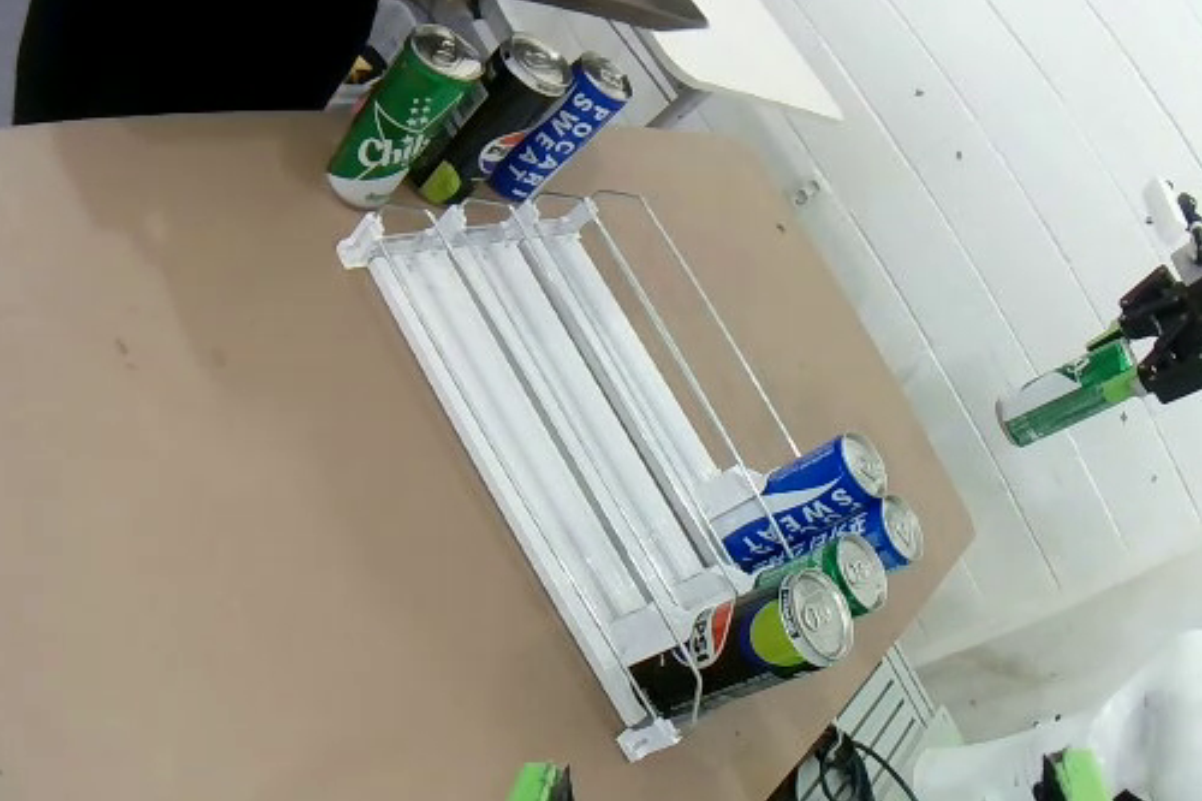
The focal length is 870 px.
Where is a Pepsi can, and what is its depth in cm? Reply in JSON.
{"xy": [830, 484], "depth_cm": 58.3}
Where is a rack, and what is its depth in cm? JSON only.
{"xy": [594, 463], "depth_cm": 59.4}
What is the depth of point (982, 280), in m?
1.863
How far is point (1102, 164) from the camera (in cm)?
161.6
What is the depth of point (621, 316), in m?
0.687
